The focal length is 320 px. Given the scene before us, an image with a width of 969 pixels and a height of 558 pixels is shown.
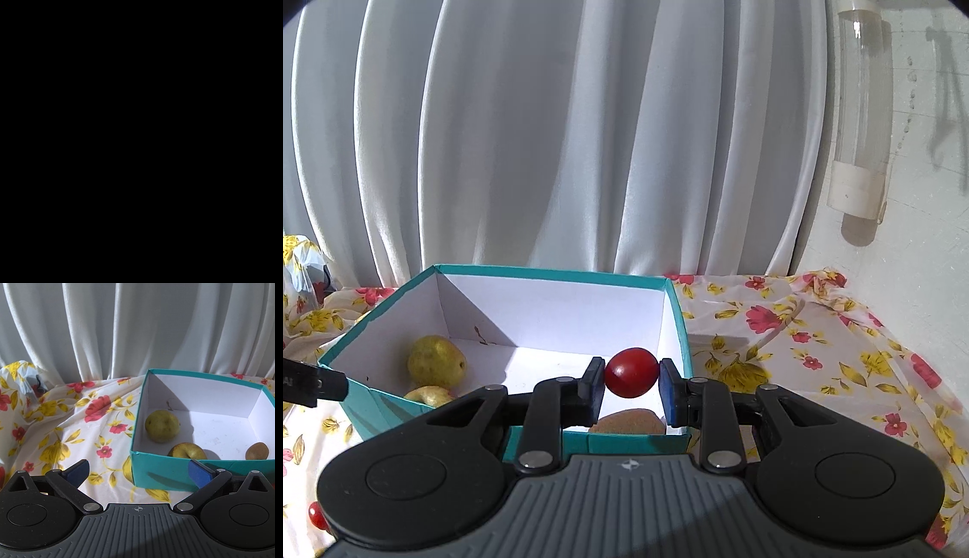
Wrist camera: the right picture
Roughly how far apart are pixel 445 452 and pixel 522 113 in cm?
48.2

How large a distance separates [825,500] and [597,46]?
53.0cm

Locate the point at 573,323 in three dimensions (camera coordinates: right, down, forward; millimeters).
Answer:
(-65, 40, 362)

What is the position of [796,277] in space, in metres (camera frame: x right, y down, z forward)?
(0.306, -0.021, 0.533)

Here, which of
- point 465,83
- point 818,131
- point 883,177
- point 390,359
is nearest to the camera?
point 390,359

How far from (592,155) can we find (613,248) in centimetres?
16.6

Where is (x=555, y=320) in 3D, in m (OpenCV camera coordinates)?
(-0.087, 0.036, 0.361)

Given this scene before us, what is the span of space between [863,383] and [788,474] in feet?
1.369

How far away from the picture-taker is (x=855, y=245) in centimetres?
47.7

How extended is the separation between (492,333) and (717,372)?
11.07 inches

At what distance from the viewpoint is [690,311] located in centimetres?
49.5

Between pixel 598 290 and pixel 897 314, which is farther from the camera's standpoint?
pixel 897 314

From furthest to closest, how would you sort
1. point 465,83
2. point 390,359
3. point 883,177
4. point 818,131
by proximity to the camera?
1. point 818,131
2. point 883,177
3. point 465,83
4. point 390,359

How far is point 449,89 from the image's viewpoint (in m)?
0.338

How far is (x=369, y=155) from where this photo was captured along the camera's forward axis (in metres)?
0.338

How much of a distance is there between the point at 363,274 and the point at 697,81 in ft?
2.250

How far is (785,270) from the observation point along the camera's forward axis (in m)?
0.641

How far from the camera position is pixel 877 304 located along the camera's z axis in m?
0.429

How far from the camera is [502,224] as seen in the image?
0.483m

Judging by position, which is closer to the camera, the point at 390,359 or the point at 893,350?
the point at 390,359

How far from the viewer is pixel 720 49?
390 mm

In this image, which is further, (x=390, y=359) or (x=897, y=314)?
(x=897, y=314)

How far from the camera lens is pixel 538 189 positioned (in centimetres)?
47.8
